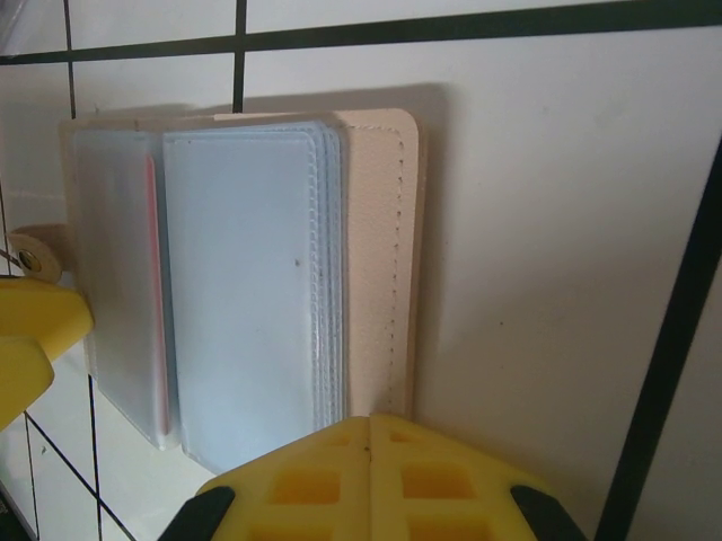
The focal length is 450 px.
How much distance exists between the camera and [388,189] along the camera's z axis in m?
0.081

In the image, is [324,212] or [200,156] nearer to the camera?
[324,212]

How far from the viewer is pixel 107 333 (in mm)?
159

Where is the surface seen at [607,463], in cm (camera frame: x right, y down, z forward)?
(3.9, 3.0, 7.0)

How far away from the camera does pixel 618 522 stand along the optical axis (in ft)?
0.232

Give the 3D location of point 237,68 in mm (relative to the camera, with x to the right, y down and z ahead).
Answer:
(-30, -51, 109)

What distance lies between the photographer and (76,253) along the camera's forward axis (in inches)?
6.65

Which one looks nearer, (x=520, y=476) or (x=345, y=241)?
(x=520, y=476)

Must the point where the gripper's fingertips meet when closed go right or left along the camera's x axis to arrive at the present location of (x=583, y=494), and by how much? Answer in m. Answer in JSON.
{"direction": "right", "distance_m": 0.035}

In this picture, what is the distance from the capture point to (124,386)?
0.155 m

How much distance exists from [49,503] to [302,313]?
11.14 inches

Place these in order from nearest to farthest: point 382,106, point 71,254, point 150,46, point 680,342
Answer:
point 680,342
point 382,106
point 150,46
point 71,254

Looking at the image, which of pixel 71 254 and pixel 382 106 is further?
pixel 71 254

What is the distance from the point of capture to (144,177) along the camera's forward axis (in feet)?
0.410

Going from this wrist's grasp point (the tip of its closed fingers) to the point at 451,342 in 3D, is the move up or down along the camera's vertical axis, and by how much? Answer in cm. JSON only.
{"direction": "up", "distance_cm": 2.2}

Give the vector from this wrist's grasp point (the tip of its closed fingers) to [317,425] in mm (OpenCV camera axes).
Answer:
(-12, -1, 6)

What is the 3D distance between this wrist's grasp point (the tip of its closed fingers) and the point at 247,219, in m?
0.055

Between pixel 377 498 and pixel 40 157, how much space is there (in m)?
0.214

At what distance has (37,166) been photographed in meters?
0.198

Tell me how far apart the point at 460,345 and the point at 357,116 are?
0.046 meters

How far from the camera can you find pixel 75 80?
16.3cm

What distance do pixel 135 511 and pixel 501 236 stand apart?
19.9 cm

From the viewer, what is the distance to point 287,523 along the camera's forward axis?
5.8 cm

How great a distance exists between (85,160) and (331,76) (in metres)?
0.104

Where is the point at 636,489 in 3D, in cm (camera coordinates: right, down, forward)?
(4.3, 3.3, 6.8)

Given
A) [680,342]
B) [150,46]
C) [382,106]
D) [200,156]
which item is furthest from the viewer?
[150,46]
